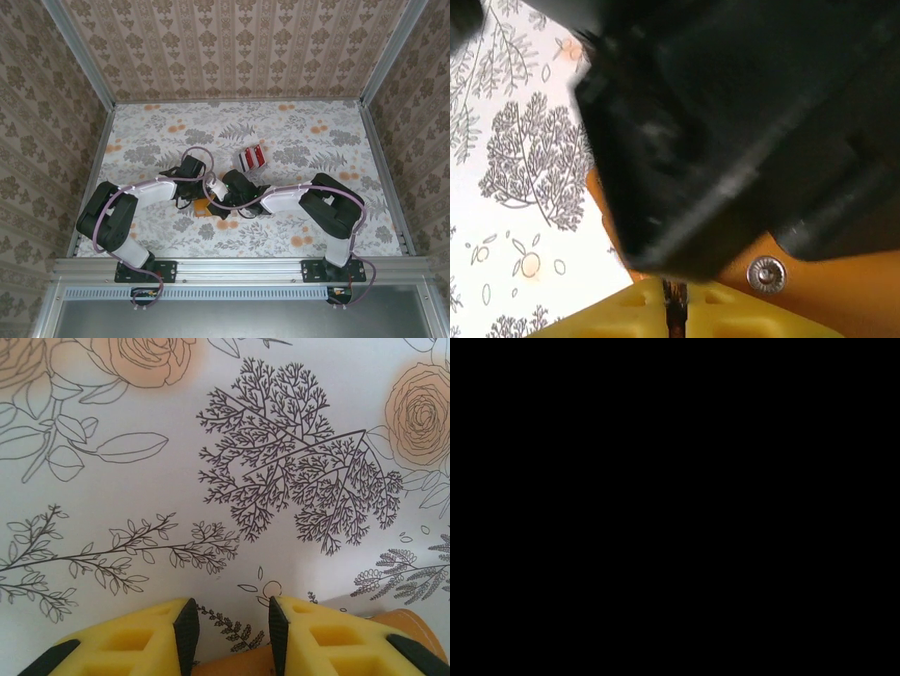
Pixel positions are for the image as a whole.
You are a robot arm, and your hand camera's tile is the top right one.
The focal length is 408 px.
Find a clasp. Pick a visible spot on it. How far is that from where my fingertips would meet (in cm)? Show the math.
Where the fingertips would meet: at (676, 298), depth ~ 9.3 cm
Clasp: at (763, 274), depth ~ 10.9 cm
Ahead = object depth - fingertip depth = 10.9 - 9.3 = 1.6 cm
Right of the fingertips ~ 2.4 cm
Down from the fingertips ~ 0.0 cm
Distance = sqrt(ahead**2 + right**2 + down**2) = sqrt(1.6**2 + 2.4**2 + 0.0**2) = 2.9 cm
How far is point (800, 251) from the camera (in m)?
0.067
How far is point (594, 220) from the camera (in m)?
0.154
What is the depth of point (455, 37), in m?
0.069
